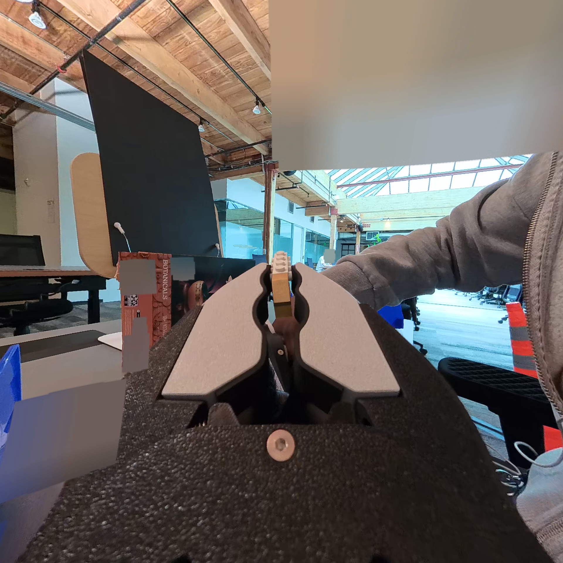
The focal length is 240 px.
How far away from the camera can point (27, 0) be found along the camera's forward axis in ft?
6.640

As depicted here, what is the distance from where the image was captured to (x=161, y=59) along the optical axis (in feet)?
9.555

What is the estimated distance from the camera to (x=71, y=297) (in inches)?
150.94

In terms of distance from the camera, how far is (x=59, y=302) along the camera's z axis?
177.2cm

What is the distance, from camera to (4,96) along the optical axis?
3.904 metres

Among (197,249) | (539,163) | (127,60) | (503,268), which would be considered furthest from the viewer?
(127,60)

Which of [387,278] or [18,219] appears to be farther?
[18,219]

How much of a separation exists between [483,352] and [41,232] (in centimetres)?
656.6

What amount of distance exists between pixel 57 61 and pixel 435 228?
16.173 ft

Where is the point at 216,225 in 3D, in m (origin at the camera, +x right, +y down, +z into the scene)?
(-0.189, -0.163, 0.685)

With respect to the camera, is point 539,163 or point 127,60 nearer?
point 539,163

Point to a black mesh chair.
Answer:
[493,383]

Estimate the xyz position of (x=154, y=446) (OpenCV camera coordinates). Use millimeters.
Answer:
(-27, 35, 50)

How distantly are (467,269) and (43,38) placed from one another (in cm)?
504.7

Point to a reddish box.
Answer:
(143, 289)

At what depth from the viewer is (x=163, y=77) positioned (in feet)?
9.848

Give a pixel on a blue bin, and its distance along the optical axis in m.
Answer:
(9, 381), 0.166 m

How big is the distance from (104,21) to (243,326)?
3953mm

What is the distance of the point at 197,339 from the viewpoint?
80mm

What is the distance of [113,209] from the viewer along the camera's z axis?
17.80 inches
